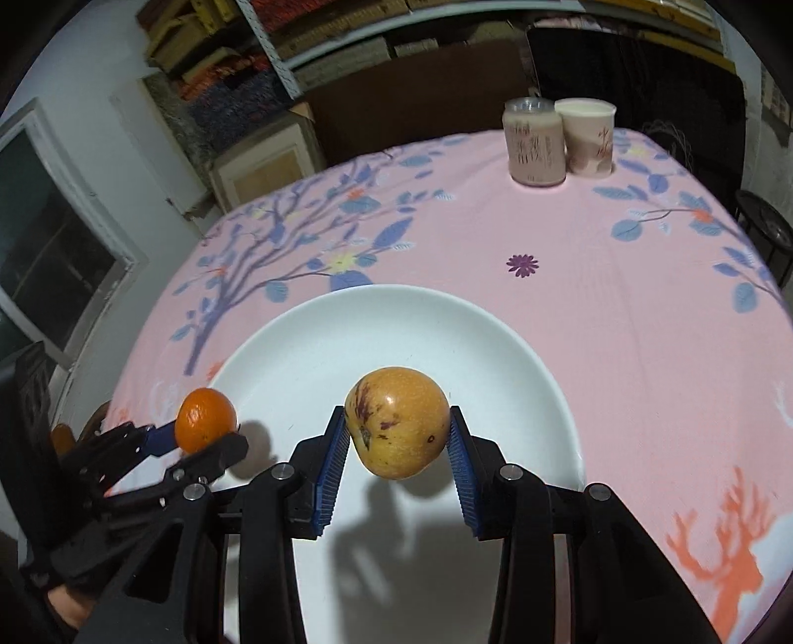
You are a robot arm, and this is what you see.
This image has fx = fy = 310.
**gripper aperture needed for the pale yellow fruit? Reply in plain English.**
1.5 inches, roughly.

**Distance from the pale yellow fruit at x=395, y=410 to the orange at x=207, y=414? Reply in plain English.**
Best guess: 4.6 inches.

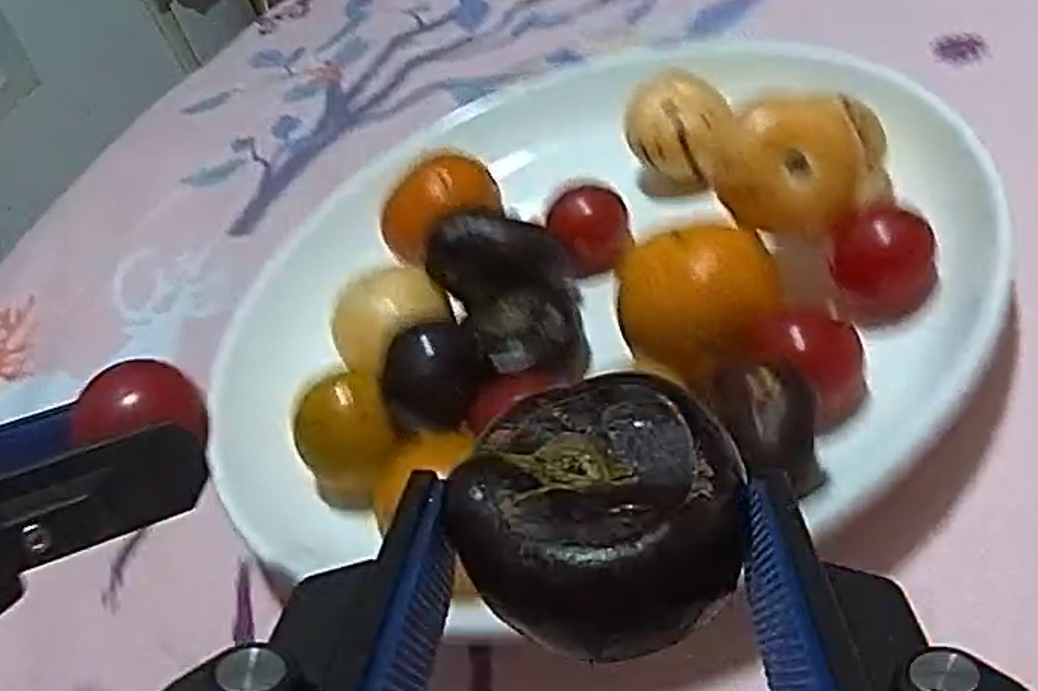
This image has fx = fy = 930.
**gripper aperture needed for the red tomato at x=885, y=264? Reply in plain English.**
1.2 inches, roughly.

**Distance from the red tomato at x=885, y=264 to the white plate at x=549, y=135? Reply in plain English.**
Best guess: 7.0 inches.

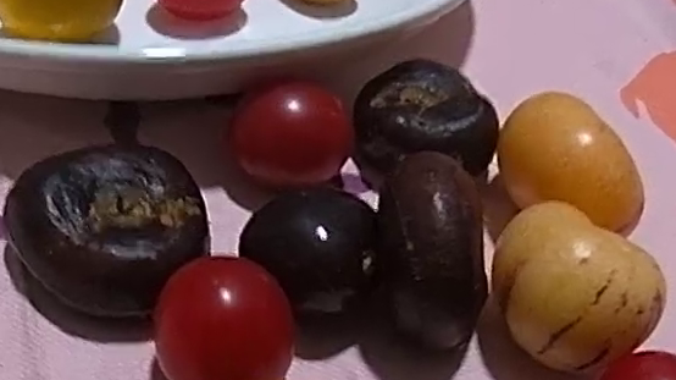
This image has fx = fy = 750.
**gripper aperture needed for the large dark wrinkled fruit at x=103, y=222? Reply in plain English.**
1.7 inches, roughly.

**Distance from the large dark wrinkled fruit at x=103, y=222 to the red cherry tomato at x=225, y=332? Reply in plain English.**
Best guess: 1.6 inches.

